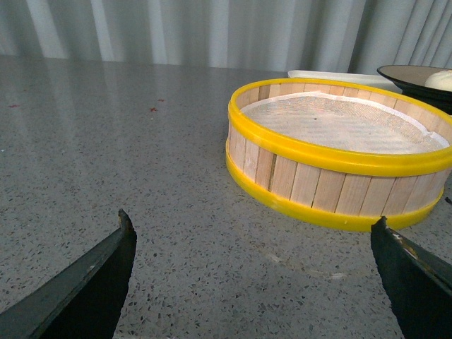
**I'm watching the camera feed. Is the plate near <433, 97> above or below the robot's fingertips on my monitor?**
The plate near <433, 97> appears above the robot's fingertips in the image.

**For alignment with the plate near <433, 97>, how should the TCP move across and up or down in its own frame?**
It's 27cm to the right and 3cm down in the gripper's frame.

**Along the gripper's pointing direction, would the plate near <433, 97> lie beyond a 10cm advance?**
Yes.

